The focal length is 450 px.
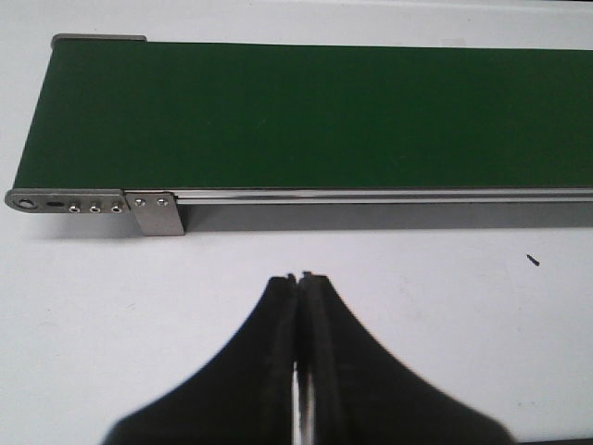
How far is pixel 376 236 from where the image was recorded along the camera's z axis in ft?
1.302

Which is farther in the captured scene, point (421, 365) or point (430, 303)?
point (430, 303)

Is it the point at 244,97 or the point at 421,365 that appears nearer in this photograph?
the point at 421,365

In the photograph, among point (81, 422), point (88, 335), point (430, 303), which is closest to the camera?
point (81, 422)

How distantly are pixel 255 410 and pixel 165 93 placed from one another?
1.135 ft

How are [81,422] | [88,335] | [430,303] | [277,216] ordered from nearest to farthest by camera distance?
[81,422], [88,335], [430,303], [277,216]

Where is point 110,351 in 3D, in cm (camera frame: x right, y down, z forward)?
(-13.6, 10.9, 33.4)

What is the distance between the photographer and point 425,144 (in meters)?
0.367

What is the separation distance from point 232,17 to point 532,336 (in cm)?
43.7

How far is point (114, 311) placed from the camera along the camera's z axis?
1.143 feet

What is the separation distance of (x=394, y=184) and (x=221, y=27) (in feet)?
0.956

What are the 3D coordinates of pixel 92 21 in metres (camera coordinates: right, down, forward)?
(-0.222, -0.195, 0.497)

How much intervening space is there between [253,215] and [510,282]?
0.225m

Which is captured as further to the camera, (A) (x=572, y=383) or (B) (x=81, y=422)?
(A) (x=572, y=383)

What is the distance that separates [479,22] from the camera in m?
0.542

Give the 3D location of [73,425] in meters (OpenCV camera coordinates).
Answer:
(-0.151, 0.151, 0.308)

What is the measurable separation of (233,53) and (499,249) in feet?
0.948

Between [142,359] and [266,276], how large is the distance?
11.0cm

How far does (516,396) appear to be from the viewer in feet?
1.113

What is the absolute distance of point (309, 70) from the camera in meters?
0.396

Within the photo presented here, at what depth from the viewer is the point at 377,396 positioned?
0.067 metres

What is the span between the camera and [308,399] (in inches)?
3.49

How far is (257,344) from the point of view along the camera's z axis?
8.4 centimetres
